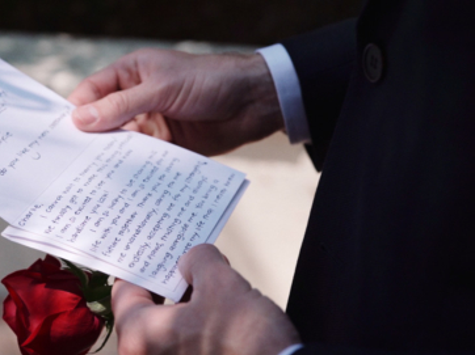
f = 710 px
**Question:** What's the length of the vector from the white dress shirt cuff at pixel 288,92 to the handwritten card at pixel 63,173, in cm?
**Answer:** 20.2 cm.

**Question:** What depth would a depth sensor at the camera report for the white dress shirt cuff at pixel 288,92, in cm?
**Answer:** 56.7 cm.

